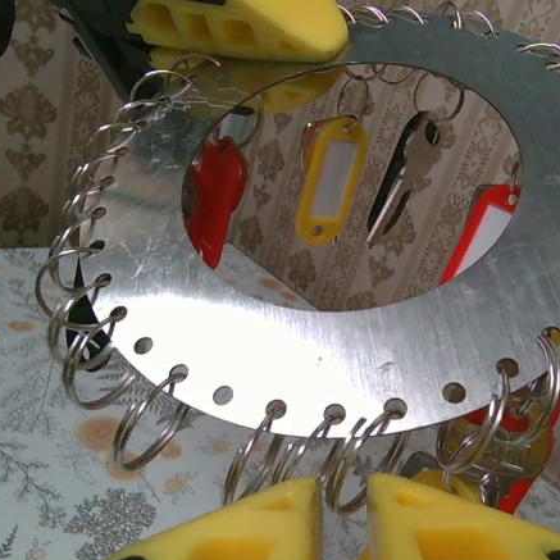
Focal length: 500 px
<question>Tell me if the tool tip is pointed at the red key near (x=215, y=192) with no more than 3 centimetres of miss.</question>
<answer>No.</answer>
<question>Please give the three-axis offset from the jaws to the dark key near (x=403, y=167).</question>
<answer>Right by 2.2 centimetres; up by 4.2 centimetres; forward by 10.8 centimetres.</answer>
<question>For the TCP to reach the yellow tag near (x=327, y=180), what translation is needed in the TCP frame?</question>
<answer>Left by 0.5 centimetres; up by 3.5 centimetres; forward by 12.3 centimetres.</answer>
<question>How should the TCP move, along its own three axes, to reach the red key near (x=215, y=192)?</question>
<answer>Left by 4.1 centimetres; up by 3.6 centimetres; forward by 9.6 centimetres.</answer>
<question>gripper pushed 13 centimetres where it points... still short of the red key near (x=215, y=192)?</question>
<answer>No.</answer>
